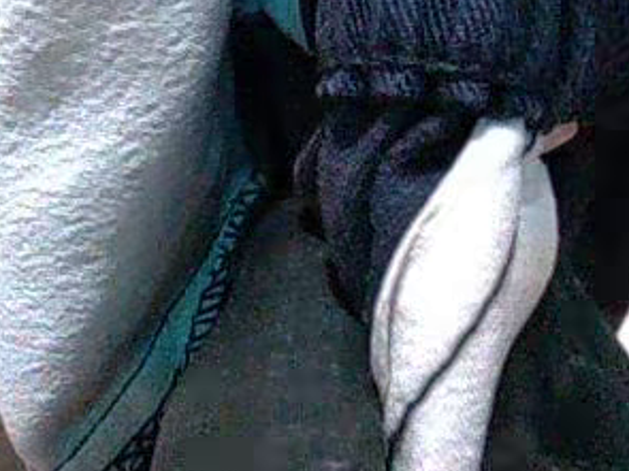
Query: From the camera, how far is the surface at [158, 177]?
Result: ~0.075 m
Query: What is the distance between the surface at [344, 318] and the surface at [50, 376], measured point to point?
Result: ~0.028 m
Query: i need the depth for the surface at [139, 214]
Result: ~0.076 m
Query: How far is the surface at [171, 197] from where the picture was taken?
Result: ~0.077 m
